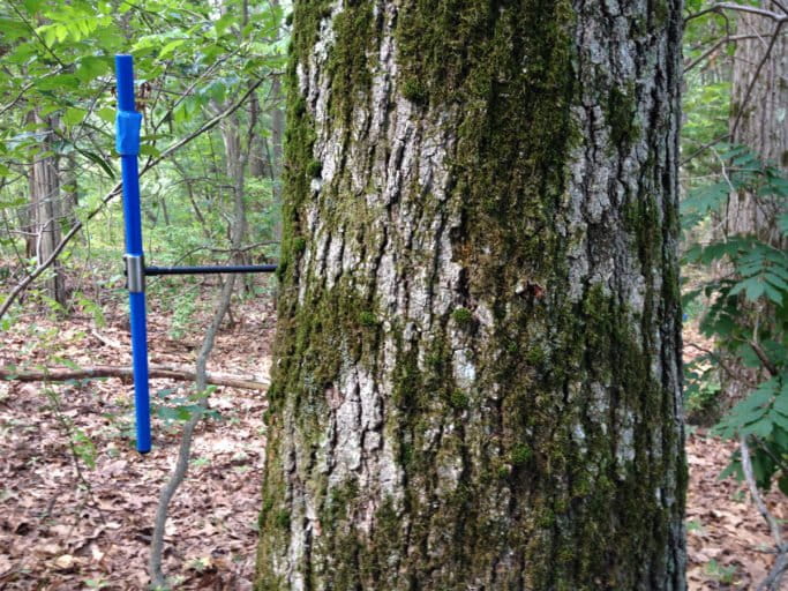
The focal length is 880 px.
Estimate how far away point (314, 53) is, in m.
0.784
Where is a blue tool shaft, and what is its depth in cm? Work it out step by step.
Location: (133, 239)
Edge pixels: (122, 55), (143, 450)
Apparent size = sqrt((143 - 122)^2 + (450 - 55)^2) = 396 px
Real size ≈ 39.0 cm
Depth = focal length * real size / apparent size = 880 * 39.0 / 396 = 86.7 cm
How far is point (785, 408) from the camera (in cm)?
111.0
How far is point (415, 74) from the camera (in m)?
0.753
